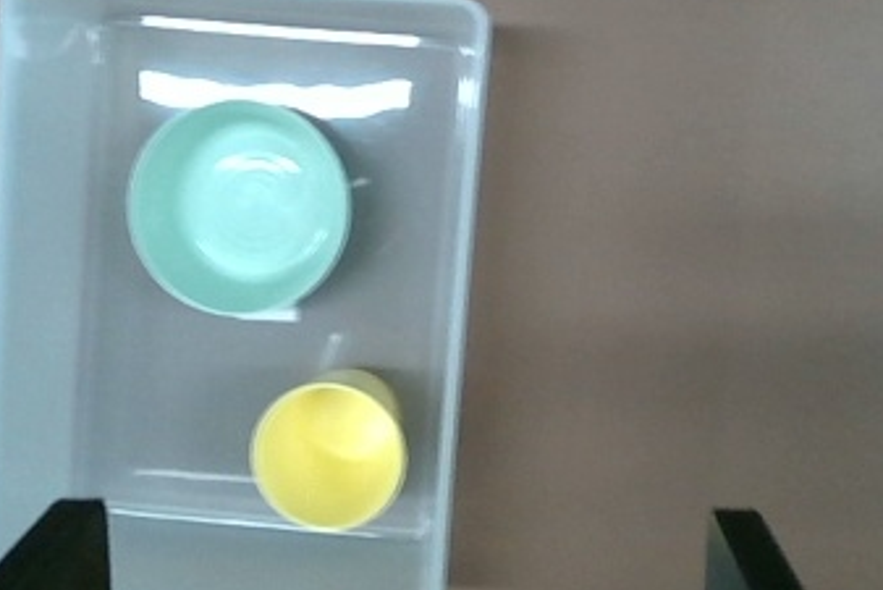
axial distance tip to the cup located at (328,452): 38 centimeters
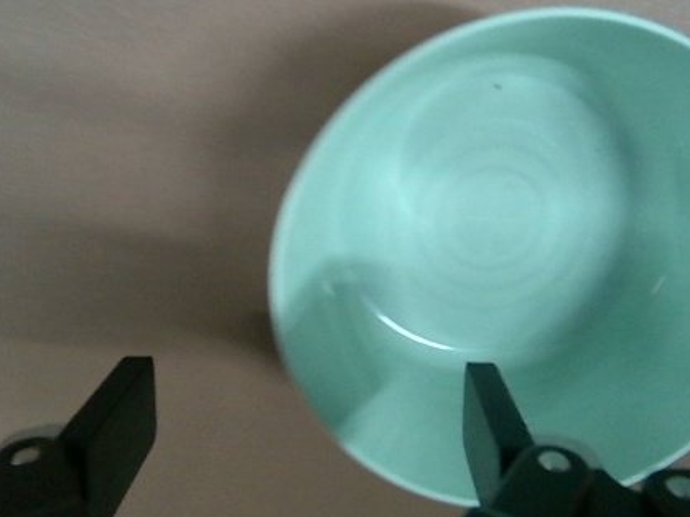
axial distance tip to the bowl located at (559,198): 2 centimeters
